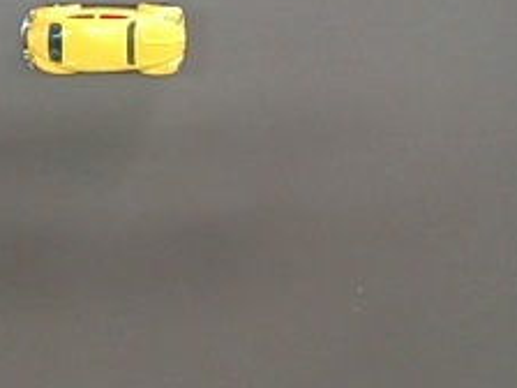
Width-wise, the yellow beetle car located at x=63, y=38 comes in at 4 cm.
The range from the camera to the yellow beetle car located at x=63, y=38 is 58 cm.
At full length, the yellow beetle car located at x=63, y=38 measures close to 11 cm.
